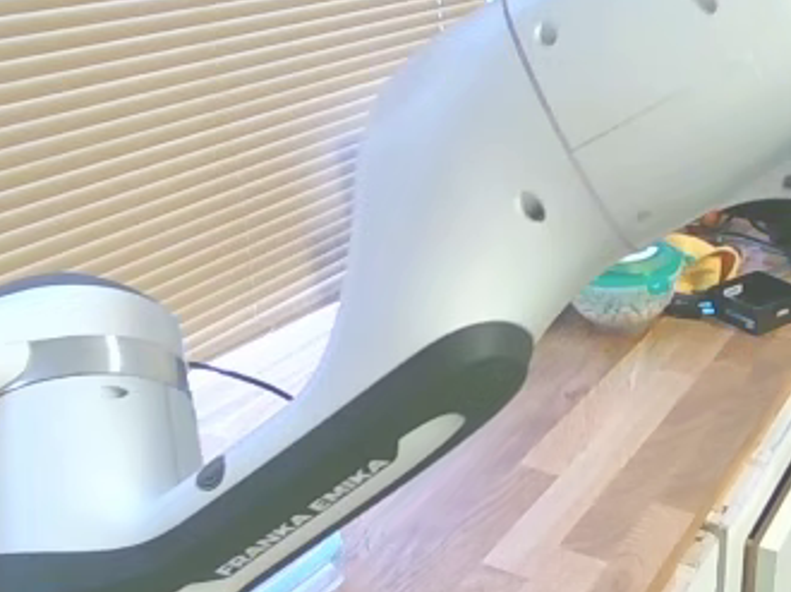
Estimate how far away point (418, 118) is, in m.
0.325
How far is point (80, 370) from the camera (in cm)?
39.1
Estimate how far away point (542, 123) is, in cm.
30.8
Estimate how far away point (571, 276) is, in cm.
34.4
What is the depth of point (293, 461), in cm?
33.3
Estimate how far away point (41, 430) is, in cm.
37.7
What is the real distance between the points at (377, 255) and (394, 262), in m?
0.008
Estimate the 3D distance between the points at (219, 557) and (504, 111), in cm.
19.0
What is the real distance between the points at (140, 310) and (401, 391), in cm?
16.5
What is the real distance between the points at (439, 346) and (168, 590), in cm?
14.1
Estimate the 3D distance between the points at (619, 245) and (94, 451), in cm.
22.2
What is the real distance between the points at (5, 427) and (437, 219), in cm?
20.3
